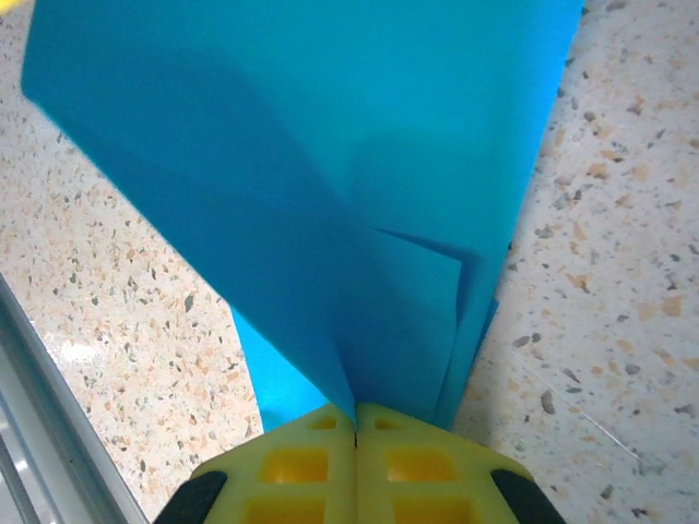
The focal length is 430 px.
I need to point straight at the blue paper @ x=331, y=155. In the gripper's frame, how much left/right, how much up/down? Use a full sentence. The gripper should go 0.6 centimetres to the left and 5.1 centimetres up.
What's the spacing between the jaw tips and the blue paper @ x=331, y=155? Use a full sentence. Measured at the fingertips, my distance to the blue paper @ x=331, y=155 is 6.2 centimetres.
